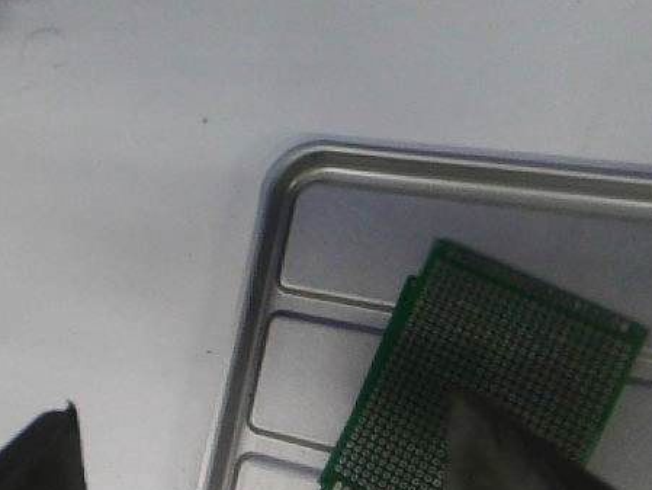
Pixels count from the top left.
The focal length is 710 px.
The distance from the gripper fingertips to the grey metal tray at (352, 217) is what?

12.4 cm

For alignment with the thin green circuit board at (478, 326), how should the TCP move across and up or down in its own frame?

right by 6.3 cm, down by 2.1 cm

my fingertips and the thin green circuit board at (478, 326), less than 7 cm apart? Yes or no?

no

